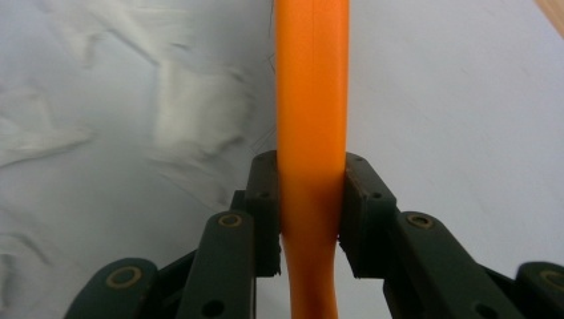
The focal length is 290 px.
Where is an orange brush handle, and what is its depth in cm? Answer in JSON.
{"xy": [311, 20], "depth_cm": 7.8}
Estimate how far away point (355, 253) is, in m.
0.080
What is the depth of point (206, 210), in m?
0.150
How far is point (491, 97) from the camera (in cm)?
18.8
